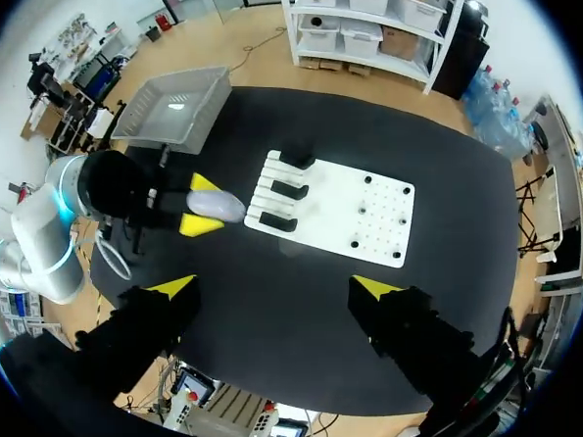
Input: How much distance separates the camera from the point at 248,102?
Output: approx. 44.3 centimeters
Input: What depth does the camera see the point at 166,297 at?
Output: approx. 7.3 centimeters
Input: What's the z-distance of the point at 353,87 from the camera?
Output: approx. 131.6 centimeters
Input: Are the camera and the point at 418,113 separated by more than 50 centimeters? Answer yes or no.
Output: yes
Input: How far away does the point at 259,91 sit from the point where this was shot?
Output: approx. 44.8 centimeters
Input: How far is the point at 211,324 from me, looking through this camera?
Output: approx. 34.1 centimeters
